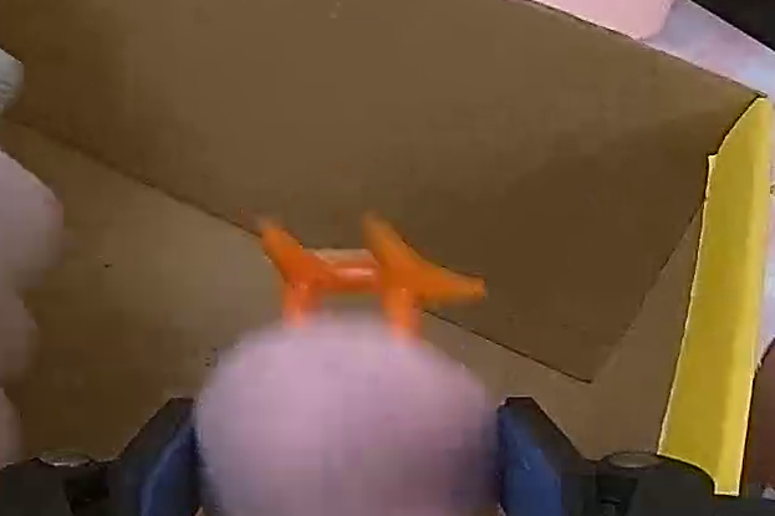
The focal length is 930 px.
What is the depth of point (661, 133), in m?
0.22
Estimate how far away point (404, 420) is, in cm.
11.8
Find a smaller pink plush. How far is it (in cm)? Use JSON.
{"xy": [351, 470], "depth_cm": 11.4}
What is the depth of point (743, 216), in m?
0.18
